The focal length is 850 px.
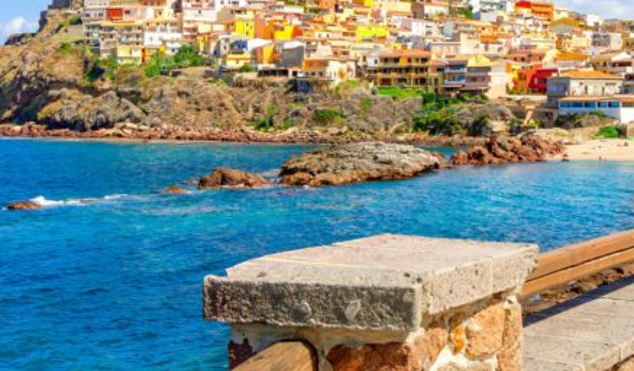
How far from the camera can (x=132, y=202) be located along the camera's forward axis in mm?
45631

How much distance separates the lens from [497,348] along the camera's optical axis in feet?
10.5

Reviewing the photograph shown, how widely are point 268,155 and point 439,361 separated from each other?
71241mm

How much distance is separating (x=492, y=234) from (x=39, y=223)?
19.9 meters

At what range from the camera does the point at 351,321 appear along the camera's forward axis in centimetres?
268

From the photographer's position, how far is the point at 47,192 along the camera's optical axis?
52.6 metres

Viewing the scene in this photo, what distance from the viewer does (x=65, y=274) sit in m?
27.1

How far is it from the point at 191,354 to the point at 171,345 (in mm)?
849

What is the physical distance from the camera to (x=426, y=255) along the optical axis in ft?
10.0

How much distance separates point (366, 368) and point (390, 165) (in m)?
55.7

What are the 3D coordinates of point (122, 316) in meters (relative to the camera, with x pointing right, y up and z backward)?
(-4.65, -3.12, -21.15)

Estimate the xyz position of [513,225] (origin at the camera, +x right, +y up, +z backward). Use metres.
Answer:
(8.12, -1.63, -35.05)

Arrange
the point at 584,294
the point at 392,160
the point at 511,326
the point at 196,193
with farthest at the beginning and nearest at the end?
the point at 392,160 > the point at 196,193 > the point at 584,294 > the point at 511,326

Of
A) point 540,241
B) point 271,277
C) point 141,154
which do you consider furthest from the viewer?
point 141,154

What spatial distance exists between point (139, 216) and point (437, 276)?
38.2 meters

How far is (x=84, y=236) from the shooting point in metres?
34.5

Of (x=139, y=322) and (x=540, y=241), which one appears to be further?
(x=540, y=241)

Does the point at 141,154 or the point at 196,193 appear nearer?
the point at 196,193

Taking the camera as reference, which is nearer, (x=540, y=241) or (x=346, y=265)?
(x=346, y=265)

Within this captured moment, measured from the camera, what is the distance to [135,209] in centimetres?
4263

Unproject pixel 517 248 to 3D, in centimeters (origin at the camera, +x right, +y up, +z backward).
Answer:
(78, -24, -330)

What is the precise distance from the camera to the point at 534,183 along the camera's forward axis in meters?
52.0

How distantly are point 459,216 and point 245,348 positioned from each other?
36074 mm
